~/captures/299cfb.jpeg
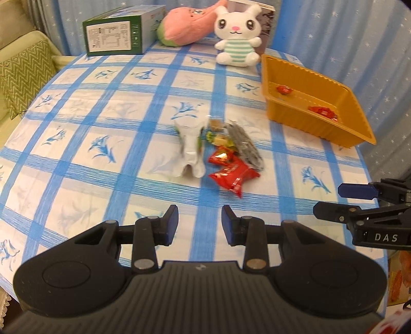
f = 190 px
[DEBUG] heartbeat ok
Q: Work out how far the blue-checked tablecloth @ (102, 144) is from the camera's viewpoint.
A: It's 291mm away.
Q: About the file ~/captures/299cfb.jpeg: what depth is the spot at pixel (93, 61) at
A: Estimated at 454mm.
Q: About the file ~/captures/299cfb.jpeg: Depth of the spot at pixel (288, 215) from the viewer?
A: Roughly 248mm from the viewpoint.
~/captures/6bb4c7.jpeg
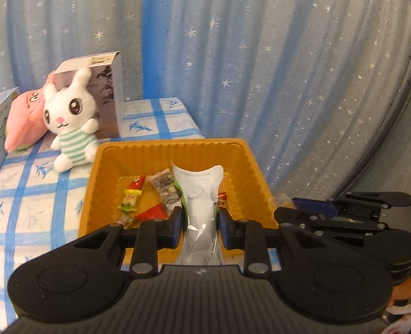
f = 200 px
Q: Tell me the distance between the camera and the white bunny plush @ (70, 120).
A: The camera is 294mm from the white bunny plush @ (70, 120).
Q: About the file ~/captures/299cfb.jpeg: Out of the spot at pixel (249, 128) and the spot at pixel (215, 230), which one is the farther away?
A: The spot at pixel (249, 128), by depth.
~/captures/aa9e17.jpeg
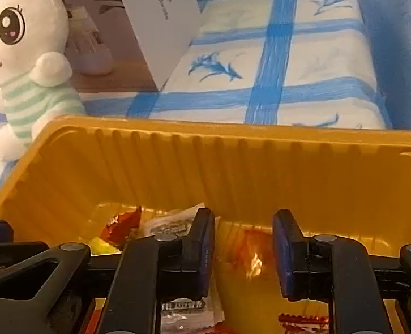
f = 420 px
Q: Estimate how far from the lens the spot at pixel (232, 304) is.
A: It's about 242mm away.
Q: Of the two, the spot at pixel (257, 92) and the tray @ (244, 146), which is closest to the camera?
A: The tray @ (244, 146) is closer to the camera.
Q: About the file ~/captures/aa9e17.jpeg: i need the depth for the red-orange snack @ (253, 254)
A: Its depth is about 249mm.
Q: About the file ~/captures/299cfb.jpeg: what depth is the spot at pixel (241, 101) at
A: 384mm, roughly.
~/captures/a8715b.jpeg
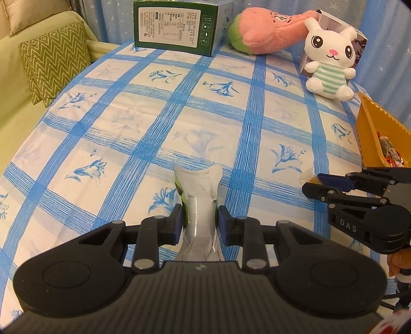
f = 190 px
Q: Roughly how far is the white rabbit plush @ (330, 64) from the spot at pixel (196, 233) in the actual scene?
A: Roughly 412mm in a straight line.
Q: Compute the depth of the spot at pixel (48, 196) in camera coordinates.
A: Roughly 181mm.
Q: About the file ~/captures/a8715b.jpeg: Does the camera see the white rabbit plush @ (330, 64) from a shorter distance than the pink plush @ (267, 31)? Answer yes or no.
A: yes
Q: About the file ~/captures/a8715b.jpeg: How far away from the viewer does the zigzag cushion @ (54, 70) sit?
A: 688mm.
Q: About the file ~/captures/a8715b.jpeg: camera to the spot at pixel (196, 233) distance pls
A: Looks like 133mm.
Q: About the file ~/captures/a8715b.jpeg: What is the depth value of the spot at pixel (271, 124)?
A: Roughly 280mm from the viewpoint.
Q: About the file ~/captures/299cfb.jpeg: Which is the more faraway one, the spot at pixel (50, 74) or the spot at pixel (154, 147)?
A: I'd go with the spot at pixel (50, 74).
